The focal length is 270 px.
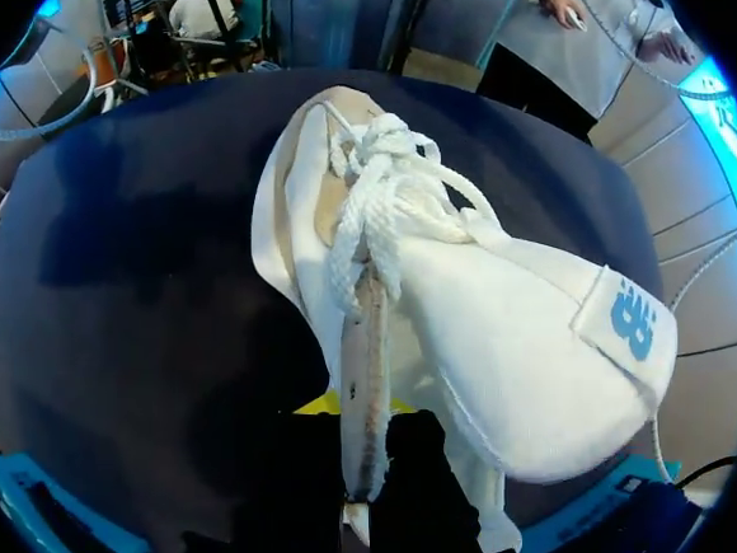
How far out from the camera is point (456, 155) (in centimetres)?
28.6

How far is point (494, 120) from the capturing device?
32.4cm

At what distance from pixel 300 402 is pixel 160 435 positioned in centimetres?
15.0

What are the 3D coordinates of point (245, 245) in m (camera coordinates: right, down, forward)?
(-0.108, -0.028, 0.220)

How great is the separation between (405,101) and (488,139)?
12.2cm

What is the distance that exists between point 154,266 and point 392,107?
32.6 centimetres

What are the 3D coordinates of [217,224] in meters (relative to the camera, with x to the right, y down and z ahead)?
(-0.140, -0.050, 0.221)

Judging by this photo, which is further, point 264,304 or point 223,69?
point 223,69

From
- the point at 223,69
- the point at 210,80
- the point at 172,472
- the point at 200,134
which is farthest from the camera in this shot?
the point at 223,69

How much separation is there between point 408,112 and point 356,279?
0.297 metres

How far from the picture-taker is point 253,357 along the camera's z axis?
0.198 metres

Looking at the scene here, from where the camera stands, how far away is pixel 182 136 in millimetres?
239

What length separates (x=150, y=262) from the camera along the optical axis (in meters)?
0.200

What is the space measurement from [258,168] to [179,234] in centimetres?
10.3

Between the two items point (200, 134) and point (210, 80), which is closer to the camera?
point (200, 134)

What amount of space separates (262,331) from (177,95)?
0.376 metres

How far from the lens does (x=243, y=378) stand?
0.630 ft

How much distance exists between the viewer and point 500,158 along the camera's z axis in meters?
0.301

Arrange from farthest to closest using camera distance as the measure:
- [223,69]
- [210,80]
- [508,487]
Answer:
[223,69]
[210,80]
[508,487]

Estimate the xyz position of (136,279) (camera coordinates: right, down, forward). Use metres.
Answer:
(-0.229, 0.001, 0.193)

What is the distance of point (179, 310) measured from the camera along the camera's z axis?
195 millimetres

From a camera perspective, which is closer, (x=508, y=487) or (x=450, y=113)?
(x=508, y=487)

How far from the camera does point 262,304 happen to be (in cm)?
21.0
